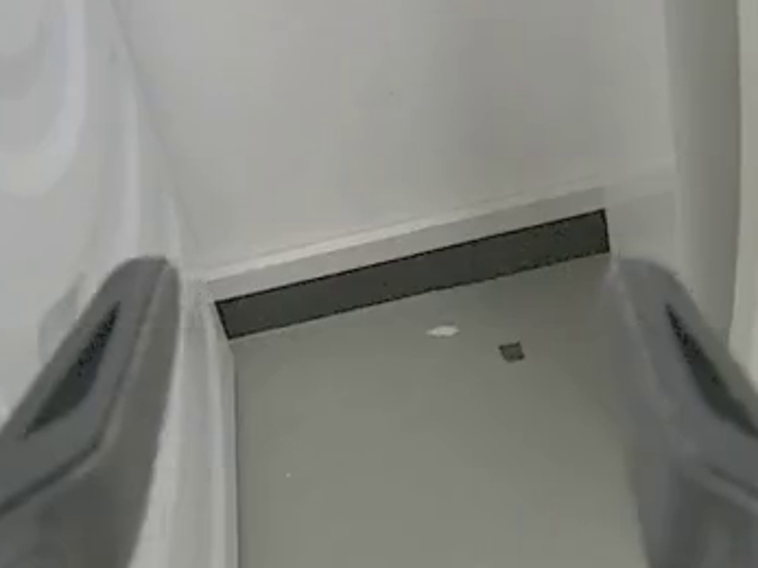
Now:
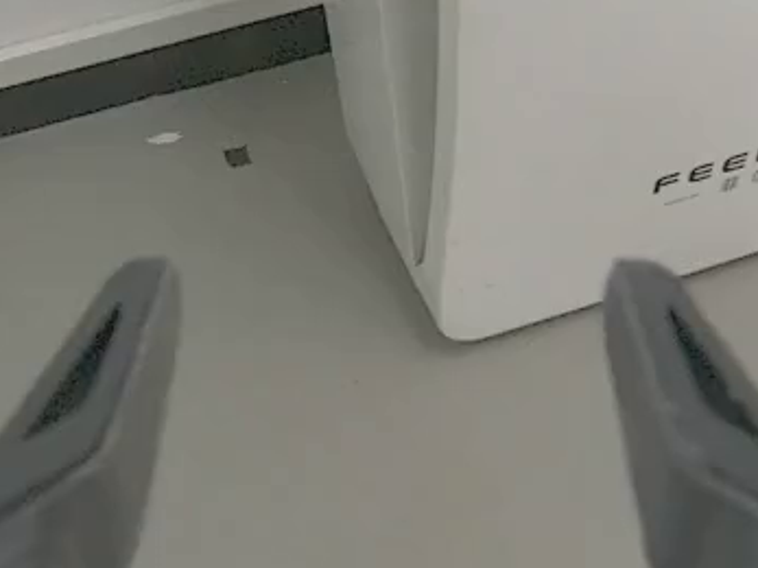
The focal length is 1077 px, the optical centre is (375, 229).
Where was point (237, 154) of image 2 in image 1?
[511, 348]
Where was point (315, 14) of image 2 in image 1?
[594, 218]
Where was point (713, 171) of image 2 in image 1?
out of view
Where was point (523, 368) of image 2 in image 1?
out of view
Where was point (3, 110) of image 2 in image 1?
[302, 299]
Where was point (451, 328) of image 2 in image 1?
hidden
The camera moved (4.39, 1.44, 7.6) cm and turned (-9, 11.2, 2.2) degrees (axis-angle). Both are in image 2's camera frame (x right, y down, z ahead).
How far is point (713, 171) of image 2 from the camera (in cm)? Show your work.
In image 1: out of view, so can't triangulate
Depth ≈ 56.3 cm
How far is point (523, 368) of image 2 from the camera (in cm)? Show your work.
In image 1: out of view, so can't triangulate
Depth ≈ 61.1 cm
